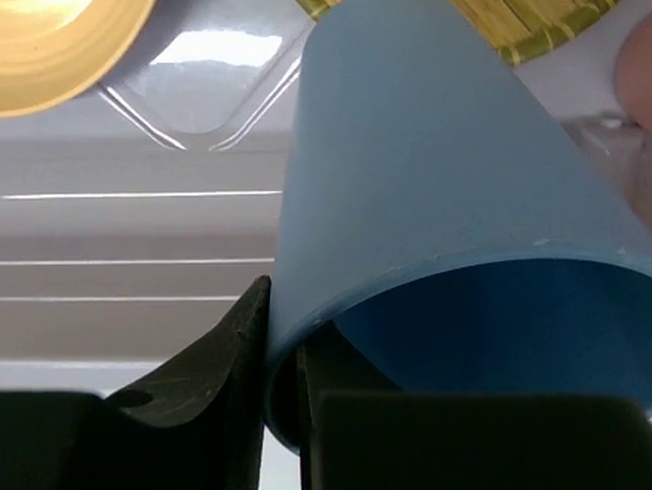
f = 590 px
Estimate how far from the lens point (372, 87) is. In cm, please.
14

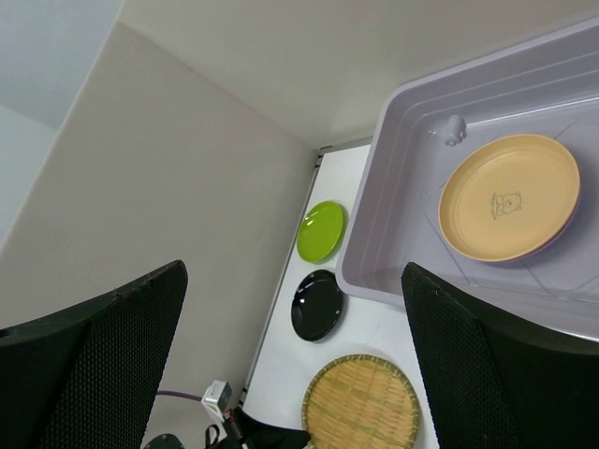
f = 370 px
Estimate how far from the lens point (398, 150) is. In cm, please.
69

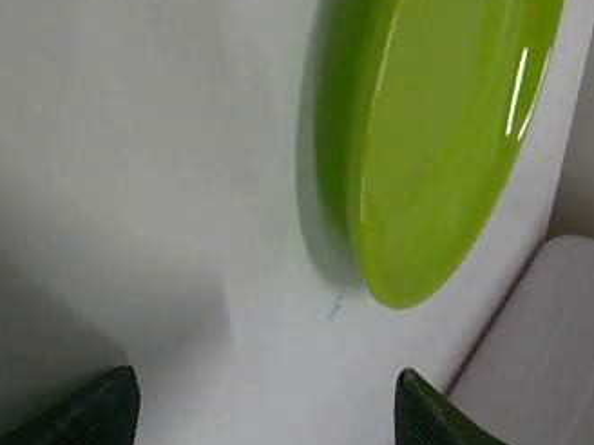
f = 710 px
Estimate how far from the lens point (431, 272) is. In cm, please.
25

